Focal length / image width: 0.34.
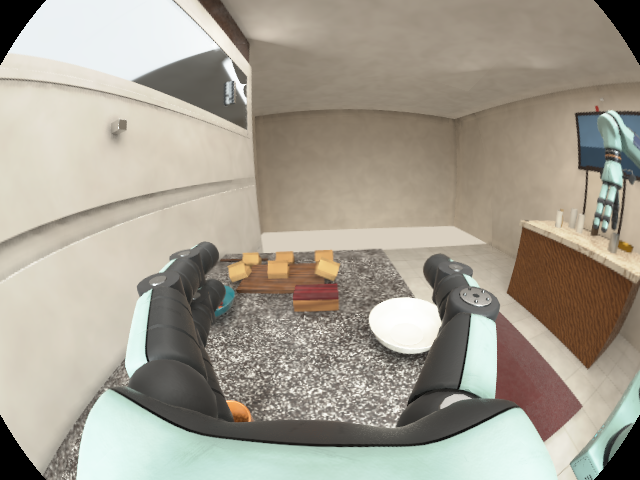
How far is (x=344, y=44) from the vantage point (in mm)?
1776

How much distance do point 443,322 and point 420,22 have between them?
2.517m

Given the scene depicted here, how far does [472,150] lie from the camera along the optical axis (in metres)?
4.043

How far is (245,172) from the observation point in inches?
72.42

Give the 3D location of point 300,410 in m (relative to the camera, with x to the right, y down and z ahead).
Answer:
(-0.045, 0.397, 0.403)

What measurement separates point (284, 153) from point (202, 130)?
411.3 centimetres

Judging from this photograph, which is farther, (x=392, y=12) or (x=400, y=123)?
(x=400, y=123)

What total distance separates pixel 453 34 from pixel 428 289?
3.012m

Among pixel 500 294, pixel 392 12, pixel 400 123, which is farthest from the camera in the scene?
pixel 400 123

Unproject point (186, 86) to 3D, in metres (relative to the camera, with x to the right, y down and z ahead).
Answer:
(-0.712, -0.818, 0.815)

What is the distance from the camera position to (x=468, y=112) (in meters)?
3.687

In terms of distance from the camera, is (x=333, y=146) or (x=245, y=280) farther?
(x=333, y=146)

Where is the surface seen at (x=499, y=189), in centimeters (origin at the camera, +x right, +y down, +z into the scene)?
(364.9, -102.7, 333.7)

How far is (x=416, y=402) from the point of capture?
46mm

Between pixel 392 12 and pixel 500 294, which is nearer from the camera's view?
pixel 392 12

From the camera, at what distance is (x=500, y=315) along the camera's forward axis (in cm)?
173.5

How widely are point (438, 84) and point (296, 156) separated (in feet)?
11.405

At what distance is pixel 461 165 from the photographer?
182.36 inches

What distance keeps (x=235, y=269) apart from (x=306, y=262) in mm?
408

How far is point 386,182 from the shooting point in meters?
5.085

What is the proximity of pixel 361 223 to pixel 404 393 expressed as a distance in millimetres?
5121

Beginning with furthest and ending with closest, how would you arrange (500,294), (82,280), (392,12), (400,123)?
(400,123) → (500,294) → (392,12) → (82,280)

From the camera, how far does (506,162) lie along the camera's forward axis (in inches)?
117.60
